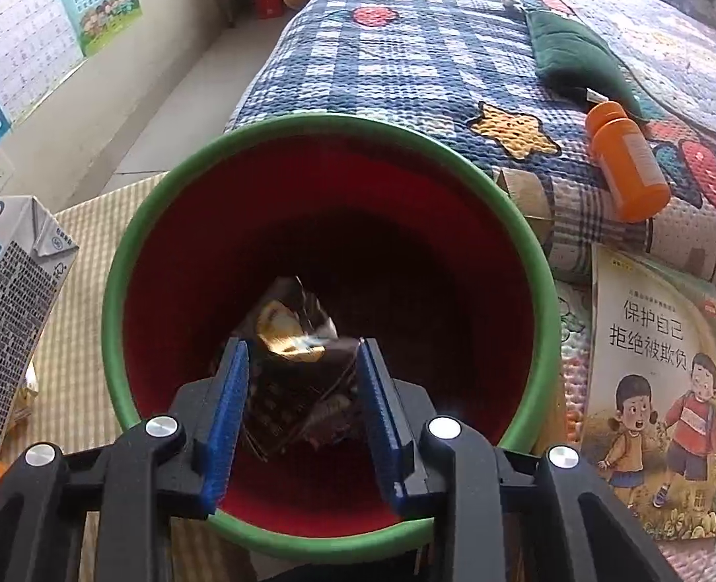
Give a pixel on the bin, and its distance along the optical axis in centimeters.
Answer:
(523, 233), 20.0 centimeters

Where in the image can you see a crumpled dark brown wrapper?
(292, 335)

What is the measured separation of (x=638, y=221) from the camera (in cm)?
34.1

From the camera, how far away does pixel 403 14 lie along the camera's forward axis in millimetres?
565

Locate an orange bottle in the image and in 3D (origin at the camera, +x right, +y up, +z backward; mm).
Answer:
(626,159), at (257, 112, -305)

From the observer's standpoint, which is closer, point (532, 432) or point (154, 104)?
point (532, 432)

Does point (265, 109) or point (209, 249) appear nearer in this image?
point (209, 249)

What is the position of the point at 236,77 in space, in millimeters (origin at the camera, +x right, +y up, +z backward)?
(-488, 882, -1462)

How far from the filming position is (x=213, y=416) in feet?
0.276

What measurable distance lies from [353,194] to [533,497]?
9.87 inches

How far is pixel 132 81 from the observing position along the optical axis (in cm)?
117.2

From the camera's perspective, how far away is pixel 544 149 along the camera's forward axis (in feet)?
1.171

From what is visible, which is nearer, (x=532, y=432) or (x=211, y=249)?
(x=532, y=432)

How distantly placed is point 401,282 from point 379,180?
9.7 cm

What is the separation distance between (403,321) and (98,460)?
0.895 ft

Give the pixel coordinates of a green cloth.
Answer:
(576, 57)

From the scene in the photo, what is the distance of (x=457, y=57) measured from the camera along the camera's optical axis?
470mm

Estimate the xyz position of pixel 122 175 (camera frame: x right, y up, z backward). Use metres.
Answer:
(-0.777, 0.376, -1.146)

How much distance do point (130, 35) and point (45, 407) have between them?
1.440 meters

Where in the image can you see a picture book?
[656,389]

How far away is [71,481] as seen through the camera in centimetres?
6.0

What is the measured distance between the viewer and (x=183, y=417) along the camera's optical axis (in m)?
0.084
